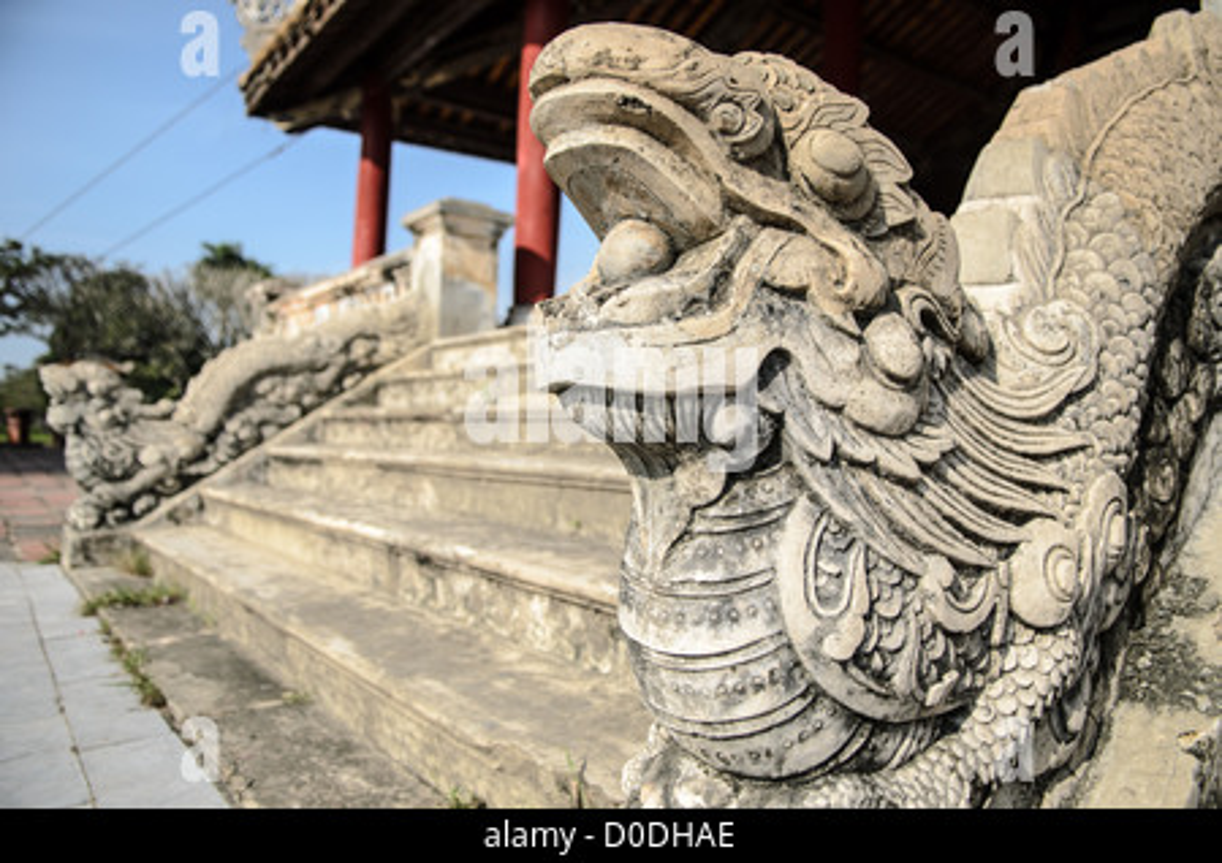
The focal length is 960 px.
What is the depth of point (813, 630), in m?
1.81
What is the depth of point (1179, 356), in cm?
248.0
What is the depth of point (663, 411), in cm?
183.0
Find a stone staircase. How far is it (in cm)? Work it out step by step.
Position in the image: (433, 579)
Opposite edges: (270, 443), (634, 747)
Apparent size = sqrt((634 - 270)^2 + (747 - 443)^2) = 474 px
Physical size ≈ 162.3 cm
Depth = focal length * physical size / apparent size = 960 * 162.3 / 474 = 328.7 cm
